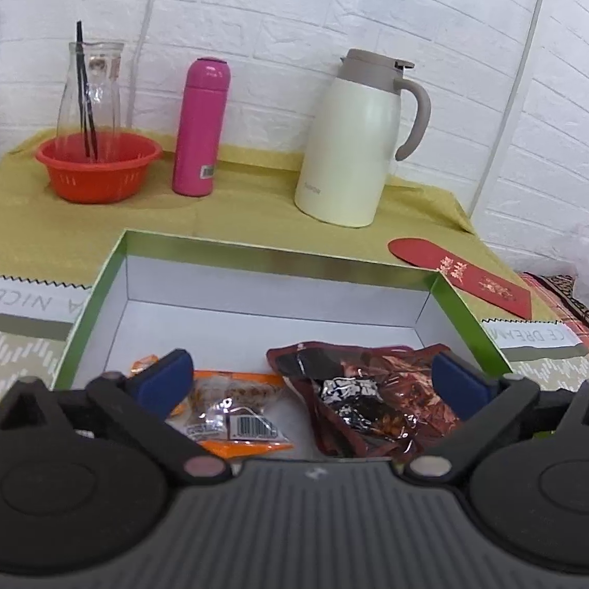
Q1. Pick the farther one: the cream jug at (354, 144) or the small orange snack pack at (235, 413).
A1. the cream jug

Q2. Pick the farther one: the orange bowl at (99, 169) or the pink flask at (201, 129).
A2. the pink flask

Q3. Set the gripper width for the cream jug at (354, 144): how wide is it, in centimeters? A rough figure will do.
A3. approx. 14 cm

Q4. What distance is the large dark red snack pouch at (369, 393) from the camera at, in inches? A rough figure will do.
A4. approx. 8 in

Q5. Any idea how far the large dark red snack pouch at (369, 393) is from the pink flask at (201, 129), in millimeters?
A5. approx. 418 mm

